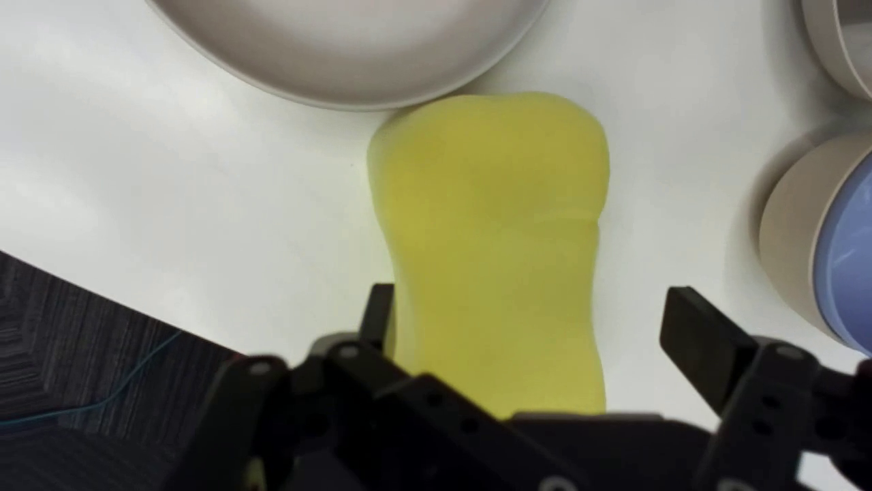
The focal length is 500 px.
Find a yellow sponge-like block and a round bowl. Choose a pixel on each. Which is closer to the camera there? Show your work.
Yellow sponge-like block: at (488, 162), depth ≈ 23.8 cm
Round bowl: at (813, 212), depth ≈ 30.2 cm
Comparison: 23.8 < 30.2
Answer: yellow sponge-like block
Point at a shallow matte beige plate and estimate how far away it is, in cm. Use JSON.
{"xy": [362, 55], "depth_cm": 26.7}
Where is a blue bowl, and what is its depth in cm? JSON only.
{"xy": [843, 251], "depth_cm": 29.8}
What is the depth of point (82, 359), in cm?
103.6
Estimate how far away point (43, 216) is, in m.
0.27
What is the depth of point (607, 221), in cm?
34.6
